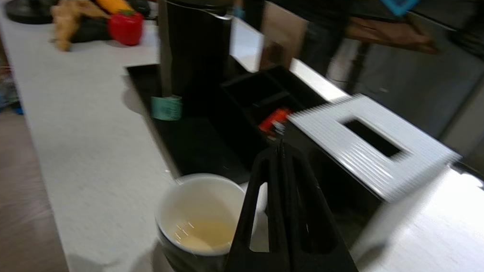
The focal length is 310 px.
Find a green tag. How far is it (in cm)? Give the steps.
Position in the image: (165, 105)
Endpoints: (152, 108), (181, 108)
Span in pixels = 181 − 152 = 29 px
Actual span ≈ 4.9 cm
Distance from the camera = focal length × actual span / span in pixels = 310 × 4.9 / 29 = 52.4 cm
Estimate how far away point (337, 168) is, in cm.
27.6
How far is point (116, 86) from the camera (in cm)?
59.5
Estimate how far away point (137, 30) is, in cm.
70.7
